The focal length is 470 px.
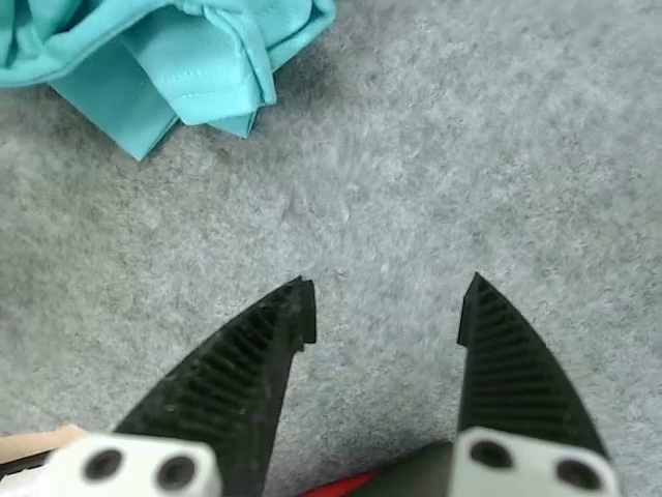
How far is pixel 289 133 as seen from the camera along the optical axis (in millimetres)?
203

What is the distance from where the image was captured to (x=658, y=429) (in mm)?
268

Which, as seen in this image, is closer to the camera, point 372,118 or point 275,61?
point 275,61

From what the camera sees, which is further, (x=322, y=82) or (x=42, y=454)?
(x=42, y=454)

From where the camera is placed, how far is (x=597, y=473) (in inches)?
2.72

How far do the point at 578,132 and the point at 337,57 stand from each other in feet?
0.353

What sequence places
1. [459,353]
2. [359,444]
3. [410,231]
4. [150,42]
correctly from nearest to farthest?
[150,42] → [410,231] → [459,353] → [359,444]

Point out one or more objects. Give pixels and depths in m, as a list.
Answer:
- teal shirt [175, 53]: 0.143 m

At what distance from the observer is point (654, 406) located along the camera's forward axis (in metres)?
0.261

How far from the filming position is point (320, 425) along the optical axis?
0.881ft

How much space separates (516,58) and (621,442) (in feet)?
0.748

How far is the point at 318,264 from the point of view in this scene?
0.227m

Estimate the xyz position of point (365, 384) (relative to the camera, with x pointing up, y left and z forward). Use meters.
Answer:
(-0.078, -0.022, 0.256)

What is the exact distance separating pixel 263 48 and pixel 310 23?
0.021m

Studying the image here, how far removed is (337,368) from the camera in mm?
251

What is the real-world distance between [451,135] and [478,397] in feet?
0.455

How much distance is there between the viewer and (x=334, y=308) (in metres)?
0.236

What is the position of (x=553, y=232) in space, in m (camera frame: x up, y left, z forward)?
(0.004, -0.106, 0.220)
